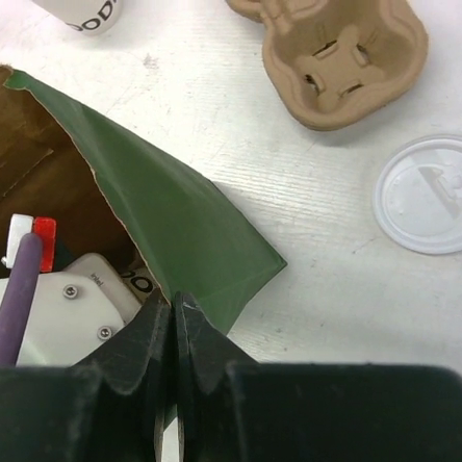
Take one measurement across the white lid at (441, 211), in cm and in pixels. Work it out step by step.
Real size ≈ 9.4 cm
Edge pixels: (441, 135), (441, 253)
Size in pixels = 253 - 135 = 118 px
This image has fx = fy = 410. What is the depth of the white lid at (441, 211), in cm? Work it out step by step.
Distance from the camera = focal length * real size / size in pixels = 410 * 9.4 / 118 = 32.7 cm
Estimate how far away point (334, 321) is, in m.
0.356
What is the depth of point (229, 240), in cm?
22.2
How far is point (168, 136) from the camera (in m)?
0.410
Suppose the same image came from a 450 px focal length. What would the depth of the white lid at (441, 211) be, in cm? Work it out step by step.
Distance from the camera = focal length * real size / size in pixels = 450 * 9.4 / 118 = 35.8 cm
